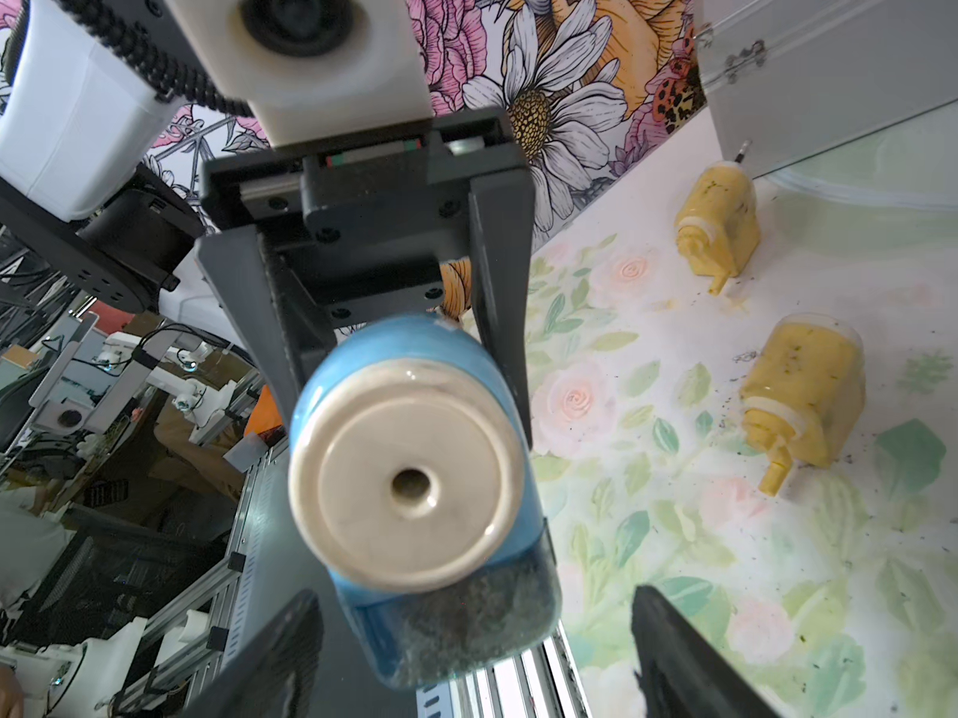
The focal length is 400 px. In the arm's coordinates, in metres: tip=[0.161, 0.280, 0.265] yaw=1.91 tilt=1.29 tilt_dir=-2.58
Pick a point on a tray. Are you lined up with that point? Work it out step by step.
Tray: pixel (470, 615)
Going straight down, the gripper lands at: (512, 621)
Offset right in the image ≈ -0.009 m
Offset up in the image ≈ 0.002 m
Image right, in the arm's axes = (cos(yaw), sin(yaw)) = (cos(1.91), sin(1.91)) = (-0.333, 0.943)
Image up, in the arm's axes = (-sin(yaw), cos(yaw)) = (-0.943, -0.333)
Move = offset right × image right + offset up × image up = -0.009 × (-0.333, 0.943) + 0.002 × (-0.943, -0.333) = (0.001, -0.009) m
New position = tip + move = (0.161, 0.280) + (0.001, -0.009) = (0.162, 0.271) m
Distance to move = √(0.001² + (-0.009)²) = 0.009 m
Lined up (within 0.02 m)? 0.009 < 0.02, so yes
